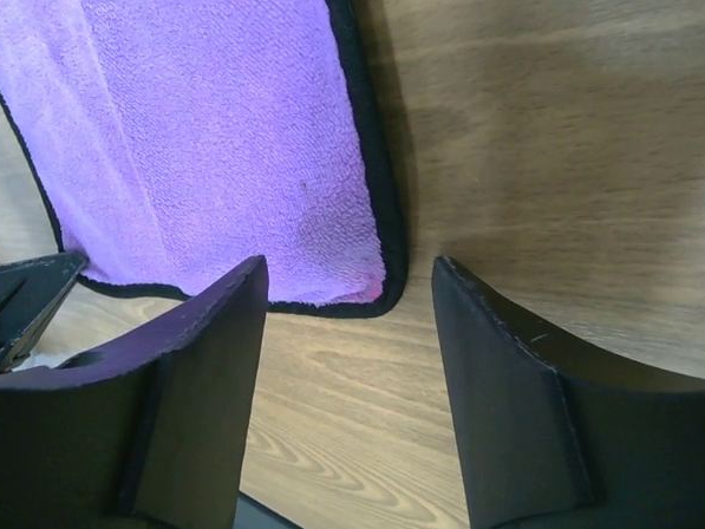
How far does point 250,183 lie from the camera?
0.19 meters

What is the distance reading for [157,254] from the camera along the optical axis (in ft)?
0.85

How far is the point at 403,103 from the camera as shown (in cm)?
13.5

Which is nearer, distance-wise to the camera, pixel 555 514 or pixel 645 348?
pixel 555 514

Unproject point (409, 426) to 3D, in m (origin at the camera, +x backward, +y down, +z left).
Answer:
(-0.198, 0.071, -0.025)

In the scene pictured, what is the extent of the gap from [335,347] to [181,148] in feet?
0.38

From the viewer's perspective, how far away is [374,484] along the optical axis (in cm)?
22.6

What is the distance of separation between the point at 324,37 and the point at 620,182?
0.312ft

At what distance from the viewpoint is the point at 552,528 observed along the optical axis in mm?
68

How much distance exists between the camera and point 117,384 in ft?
0.20

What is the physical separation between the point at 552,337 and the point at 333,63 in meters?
0.10

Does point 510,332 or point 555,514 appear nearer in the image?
point 555,514

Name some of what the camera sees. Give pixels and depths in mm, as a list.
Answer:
- purple towel [203,135]: 191 mm

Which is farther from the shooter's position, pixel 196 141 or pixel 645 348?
pixel 196 141

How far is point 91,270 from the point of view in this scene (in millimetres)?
326

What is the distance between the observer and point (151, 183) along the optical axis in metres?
0.23

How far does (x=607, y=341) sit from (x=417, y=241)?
0.06m

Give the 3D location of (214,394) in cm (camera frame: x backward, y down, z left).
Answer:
(-10.1, 2.9, 3.1)
